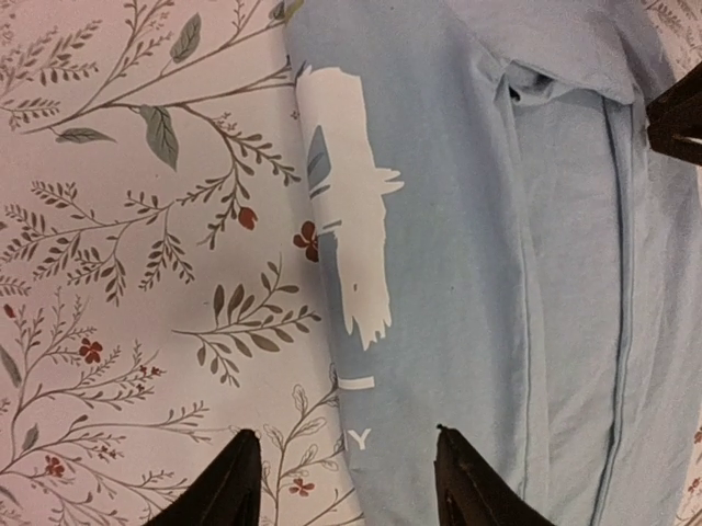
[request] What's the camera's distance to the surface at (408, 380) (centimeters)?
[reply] The surface at (408, 380) sits 16.8 centimeters from the camera.
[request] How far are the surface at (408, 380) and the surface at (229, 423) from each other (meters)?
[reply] Between the surface at (408, 380) and the surface at (229, 423), the distance is 0.088 meters.
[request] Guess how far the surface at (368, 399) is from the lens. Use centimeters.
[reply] Relative to the camera, the surface at (368, 399) sits at a depth of 16.6 centimeters.
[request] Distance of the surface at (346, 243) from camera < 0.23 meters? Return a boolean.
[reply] True
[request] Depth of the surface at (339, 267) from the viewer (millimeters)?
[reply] The surface at (339, 267) has a depth from the camera of 151 millimeters.
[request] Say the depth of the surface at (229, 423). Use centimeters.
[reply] The surface at (229, 423) is at a depth of 16.2 centimeters.
